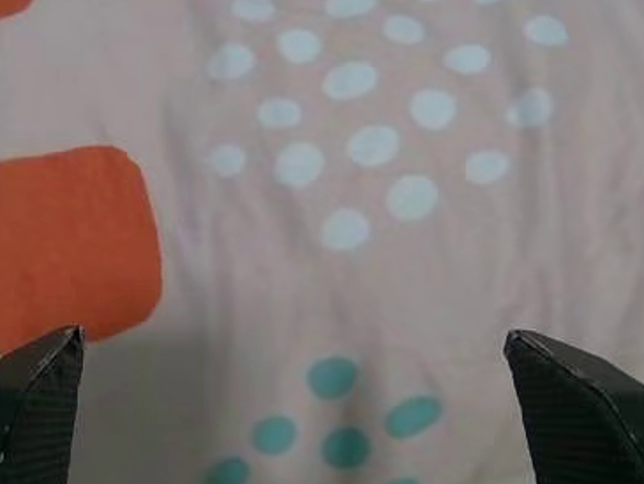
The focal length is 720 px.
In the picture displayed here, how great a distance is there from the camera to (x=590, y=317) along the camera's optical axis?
8.65 inches

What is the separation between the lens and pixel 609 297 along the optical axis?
0.221 metres

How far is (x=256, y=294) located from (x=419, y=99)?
74mm

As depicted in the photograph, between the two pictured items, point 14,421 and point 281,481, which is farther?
point 281,481

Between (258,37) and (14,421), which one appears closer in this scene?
(14,421)

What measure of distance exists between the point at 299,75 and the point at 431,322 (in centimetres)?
8.2

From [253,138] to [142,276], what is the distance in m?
0.050

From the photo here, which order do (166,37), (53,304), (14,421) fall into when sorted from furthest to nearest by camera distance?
1. (166,37)
2. (53,304)
3. (14,421)

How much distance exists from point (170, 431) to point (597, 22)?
177 mm

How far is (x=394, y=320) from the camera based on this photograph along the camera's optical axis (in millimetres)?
207

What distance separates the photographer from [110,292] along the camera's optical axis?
0.187m

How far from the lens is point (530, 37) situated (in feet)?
0.732

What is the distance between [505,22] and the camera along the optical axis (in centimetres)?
22.4

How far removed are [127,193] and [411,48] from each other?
95 millimetres

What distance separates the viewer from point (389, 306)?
8.11 inches

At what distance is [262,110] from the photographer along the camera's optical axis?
0.205 m

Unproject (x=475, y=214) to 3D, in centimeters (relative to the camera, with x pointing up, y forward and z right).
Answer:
(0.8, 21.1, 4.4)

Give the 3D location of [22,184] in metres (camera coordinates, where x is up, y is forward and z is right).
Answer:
(0.016, 0.189, -0.083)

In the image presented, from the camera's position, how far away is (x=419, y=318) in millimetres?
208

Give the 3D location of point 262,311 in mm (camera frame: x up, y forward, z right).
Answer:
(-19, 197, -17)

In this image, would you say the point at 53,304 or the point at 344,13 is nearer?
the point at 53,304

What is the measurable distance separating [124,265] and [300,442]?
7.2 cm

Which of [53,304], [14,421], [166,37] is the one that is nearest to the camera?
[14,421]
